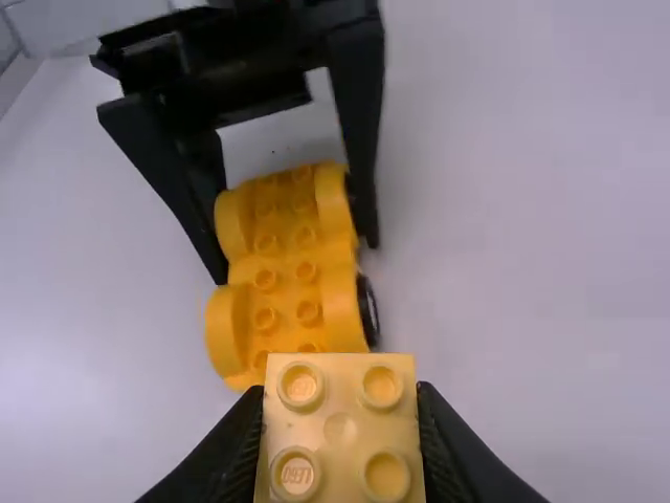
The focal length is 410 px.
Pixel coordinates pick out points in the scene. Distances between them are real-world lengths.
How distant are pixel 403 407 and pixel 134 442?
0.127m

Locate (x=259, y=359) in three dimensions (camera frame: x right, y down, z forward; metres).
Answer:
(-0.027, 0.037, 0.145)

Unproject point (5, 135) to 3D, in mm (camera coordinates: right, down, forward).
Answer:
(-239, -87, 294)

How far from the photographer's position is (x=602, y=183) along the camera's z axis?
0.178m

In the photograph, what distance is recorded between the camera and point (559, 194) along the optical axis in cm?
18.0

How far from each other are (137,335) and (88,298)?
40 mm

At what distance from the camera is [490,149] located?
201 mm

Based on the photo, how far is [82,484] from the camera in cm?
15.4

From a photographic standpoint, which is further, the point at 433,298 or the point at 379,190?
the point at 379,190

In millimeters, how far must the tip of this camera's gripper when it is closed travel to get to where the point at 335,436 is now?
15

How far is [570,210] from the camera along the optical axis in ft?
0.574

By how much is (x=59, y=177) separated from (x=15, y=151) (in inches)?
2.30

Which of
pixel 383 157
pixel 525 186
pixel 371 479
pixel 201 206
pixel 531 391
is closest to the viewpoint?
pixel 371 479

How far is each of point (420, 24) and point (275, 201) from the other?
0.587 ft

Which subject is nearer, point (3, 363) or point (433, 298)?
point (433, 298)

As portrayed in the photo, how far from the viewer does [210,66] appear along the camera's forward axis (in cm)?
14.3

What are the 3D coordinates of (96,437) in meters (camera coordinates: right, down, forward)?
(-0.096, 0.073, 0.163)

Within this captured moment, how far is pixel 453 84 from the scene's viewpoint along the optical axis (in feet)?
0.755

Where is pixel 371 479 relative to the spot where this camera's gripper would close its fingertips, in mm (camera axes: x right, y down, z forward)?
(6, 7, -18)

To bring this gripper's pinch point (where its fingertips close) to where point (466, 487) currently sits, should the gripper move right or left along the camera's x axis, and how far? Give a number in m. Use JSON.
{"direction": "right", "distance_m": 0.017}

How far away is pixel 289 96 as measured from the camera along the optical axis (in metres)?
0.175

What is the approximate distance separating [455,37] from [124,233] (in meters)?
0.227

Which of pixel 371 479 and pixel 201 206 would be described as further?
pixel 201 206

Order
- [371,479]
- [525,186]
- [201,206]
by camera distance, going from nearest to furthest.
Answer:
[371,479]
[201,206]
[525,186]

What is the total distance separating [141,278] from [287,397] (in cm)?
14.8

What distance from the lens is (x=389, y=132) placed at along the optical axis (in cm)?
22.0

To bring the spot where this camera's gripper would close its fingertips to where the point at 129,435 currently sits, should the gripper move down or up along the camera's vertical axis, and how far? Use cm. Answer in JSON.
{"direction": "down", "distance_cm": 3.6}
